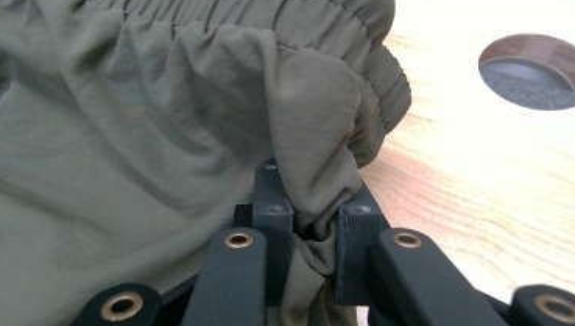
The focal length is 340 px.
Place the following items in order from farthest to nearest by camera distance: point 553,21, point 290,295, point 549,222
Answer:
point 553,21, point 549,222, point 290,295

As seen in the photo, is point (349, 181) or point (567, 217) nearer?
point (349, 181)

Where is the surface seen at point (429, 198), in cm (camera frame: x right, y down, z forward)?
(5.8, 1.5, 14.1)

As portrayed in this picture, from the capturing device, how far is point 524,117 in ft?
0.51

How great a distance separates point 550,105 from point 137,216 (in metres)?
0.19

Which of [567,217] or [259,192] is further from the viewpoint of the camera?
[567,217]

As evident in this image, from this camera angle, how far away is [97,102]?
110mm

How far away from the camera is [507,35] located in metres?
0.18

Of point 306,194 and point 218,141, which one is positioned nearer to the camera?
point 306,194

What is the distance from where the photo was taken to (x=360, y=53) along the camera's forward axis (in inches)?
3.39

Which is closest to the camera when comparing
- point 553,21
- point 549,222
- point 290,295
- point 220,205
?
point 290,295

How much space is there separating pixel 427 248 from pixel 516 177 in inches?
3.90

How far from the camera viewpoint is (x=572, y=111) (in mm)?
153

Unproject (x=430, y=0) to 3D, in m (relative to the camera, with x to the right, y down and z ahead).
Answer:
(0.083, -0.094, 0.200)

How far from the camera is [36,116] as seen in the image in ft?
0.41

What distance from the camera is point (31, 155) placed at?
0.391ft

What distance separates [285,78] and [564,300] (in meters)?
0.07

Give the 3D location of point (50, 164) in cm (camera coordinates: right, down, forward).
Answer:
(-8.5, 0.1, 11.8)

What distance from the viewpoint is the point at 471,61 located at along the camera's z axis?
0.573 feet

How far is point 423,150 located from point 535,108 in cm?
5.9

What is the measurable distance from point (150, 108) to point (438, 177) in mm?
117

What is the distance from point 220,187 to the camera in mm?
102

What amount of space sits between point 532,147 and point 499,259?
54 millimetres
